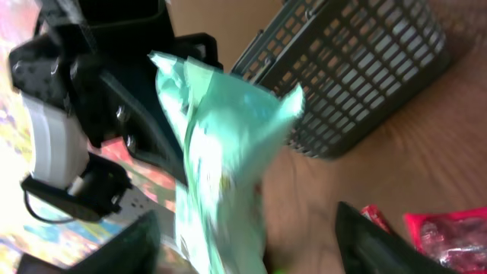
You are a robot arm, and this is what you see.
* **the light green packet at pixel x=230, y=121 above/below tool axis (wrist cam):** 0.04 m up
* **depth to the light green packet:** 0.08 m
